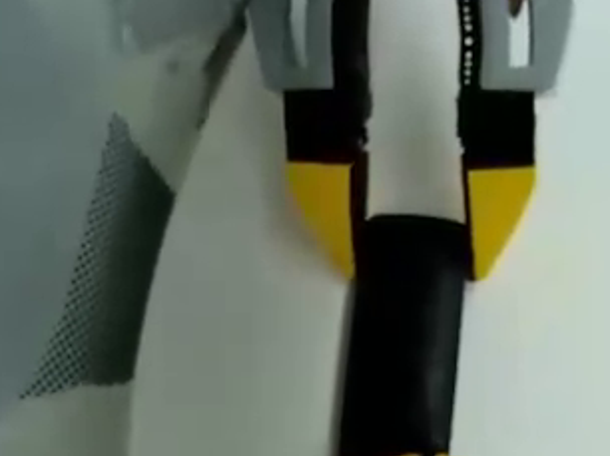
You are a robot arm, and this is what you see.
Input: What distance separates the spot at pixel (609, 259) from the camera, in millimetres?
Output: 137mm
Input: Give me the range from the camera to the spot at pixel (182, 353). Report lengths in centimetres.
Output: 16.7cm
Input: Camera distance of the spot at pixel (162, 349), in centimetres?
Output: 17.0cm
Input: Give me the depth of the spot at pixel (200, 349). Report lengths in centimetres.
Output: 16.6cm
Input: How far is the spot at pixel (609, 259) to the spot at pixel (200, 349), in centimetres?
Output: 17.1cm
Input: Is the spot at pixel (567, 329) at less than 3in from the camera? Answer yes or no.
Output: No
